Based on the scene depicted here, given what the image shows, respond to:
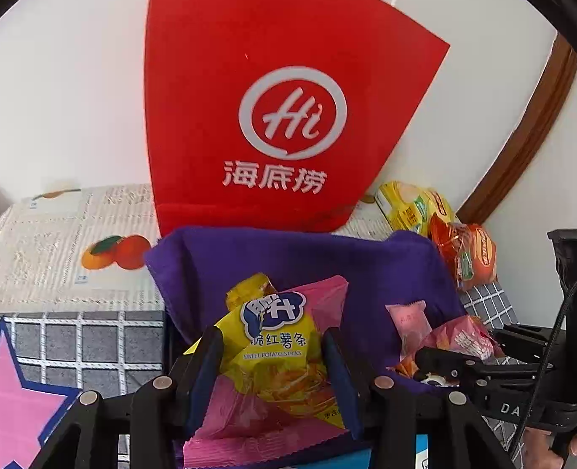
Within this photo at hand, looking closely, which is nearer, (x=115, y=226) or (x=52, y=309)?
(x=52, y=309)

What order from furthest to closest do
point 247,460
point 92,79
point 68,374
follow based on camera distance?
point 92,79, point 68,374, point 247,460

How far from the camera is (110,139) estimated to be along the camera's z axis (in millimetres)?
250

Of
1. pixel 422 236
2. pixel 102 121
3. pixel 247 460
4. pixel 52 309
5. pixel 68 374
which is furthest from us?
pixel 422 236

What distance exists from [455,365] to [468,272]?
0.834 ft

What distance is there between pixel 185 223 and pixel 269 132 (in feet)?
0.418

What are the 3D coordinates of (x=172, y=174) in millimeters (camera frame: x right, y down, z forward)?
(-99, -54, 205)

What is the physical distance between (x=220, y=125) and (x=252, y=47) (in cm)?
6.6

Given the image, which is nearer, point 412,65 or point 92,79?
point 412,65

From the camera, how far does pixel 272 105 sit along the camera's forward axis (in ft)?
0.573

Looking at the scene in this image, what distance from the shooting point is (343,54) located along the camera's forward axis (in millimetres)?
149

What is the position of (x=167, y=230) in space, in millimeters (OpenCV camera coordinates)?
(-127, -7, 252)

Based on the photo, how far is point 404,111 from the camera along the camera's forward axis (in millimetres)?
197

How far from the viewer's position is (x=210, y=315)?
0.692 feet

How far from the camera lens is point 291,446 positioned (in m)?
0.096

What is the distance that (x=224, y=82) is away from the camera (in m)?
0.152

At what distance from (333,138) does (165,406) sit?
0.707 feet

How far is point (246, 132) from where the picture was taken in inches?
7.50

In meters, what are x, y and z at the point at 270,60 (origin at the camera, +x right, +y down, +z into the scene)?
(-0.010, -0.119, 0.145)

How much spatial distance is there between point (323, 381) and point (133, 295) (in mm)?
193

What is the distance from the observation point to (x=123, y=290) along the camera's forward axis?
0.206 m

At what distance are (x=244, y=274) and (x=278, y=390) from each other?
0.519ft

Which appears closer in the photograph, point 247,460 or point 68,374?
point 247,460
